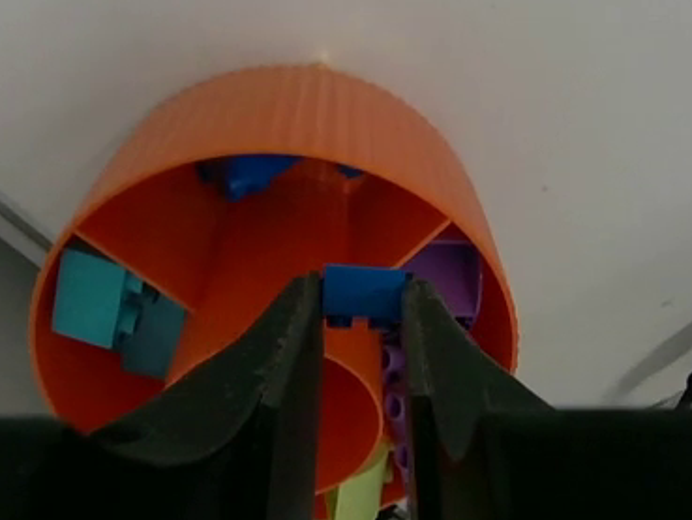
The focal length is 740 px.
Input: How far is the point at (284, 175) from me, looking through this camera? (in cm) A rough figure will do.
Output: Around 26 centimeters
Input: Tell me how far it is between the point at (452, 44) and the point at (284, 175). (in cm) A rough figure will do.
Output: Around 8 centimeters
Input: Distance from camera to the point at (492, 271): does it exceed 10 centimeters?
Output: Yes
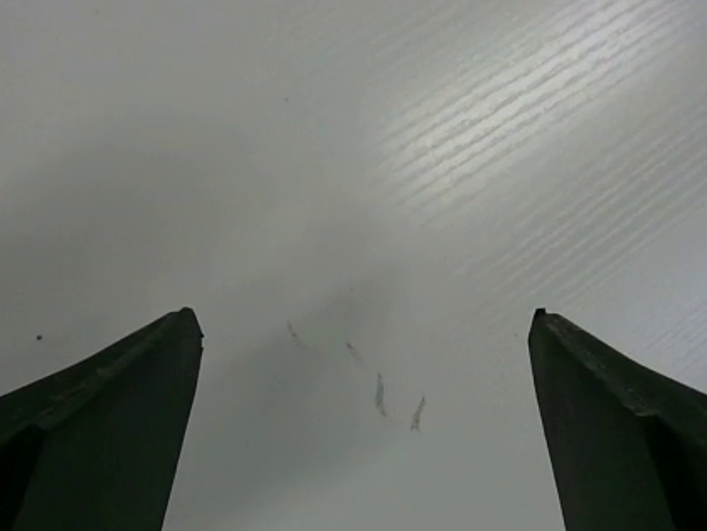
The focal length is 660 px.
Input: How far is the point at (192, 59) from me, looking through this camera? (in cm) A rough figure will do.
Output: Around 23 centimeters
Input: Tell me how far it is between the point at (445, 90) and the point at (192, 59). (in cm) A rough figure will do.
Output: Around 9 centimeters
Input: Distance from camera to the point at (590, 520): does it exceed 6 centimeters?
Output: Yes
